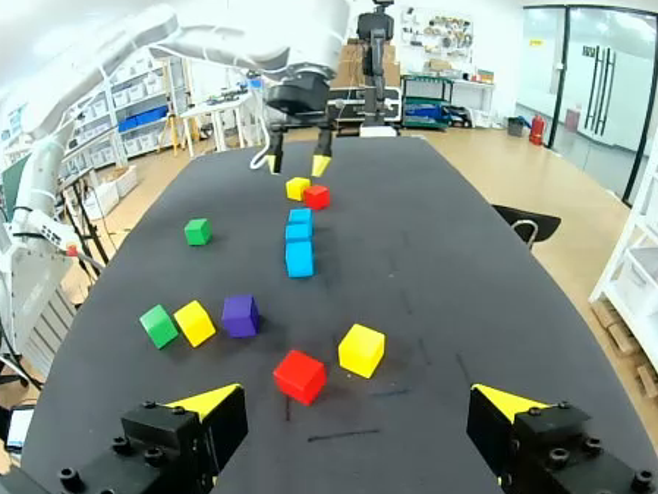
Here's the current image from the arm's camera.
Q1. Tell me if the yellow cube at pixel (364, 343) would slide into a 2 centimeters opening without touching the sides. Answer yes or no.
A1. No.

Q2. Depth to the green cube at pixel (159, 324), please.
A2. ~26.7 centimeters.

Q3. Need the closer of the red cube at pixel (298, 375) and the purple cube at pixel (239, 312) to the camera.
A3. The red cube.

